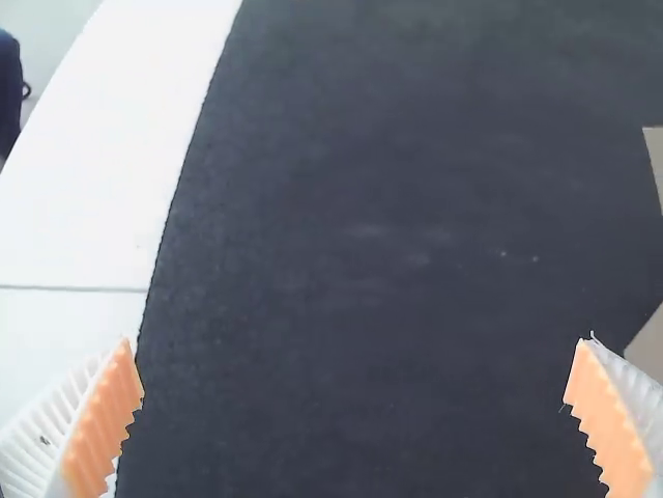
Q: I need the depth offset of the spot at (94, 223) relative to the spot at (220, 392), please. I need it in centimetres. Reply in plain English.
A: Estimated 10.2 centimeters.
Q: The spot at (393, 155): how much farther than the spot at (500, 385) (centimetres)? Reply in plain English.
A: I'd say 12.3 centimeters.
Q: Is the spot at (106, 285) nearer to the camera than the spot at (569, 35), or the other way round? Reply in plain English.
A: That's the spot at (106, 285).
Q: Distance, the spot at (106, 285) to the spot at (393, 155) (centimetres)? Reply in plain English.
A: About 28.7 centimeters.
